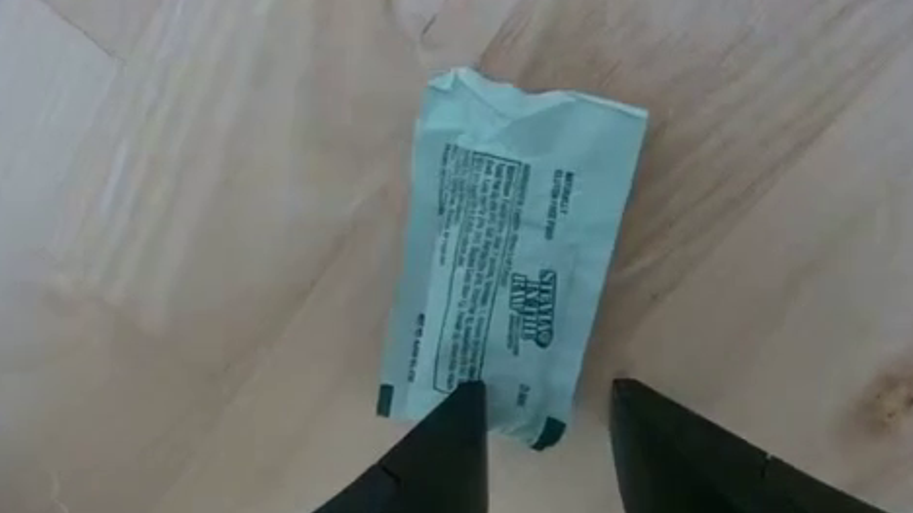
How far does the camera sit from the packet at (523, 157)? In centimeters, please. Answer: I'd say 9.2 cm.
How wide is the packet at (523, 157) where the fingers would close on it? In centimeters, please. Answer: Approximately 3.1 cm.
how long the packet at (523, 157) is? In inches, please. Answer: Maybe 1.8 in.
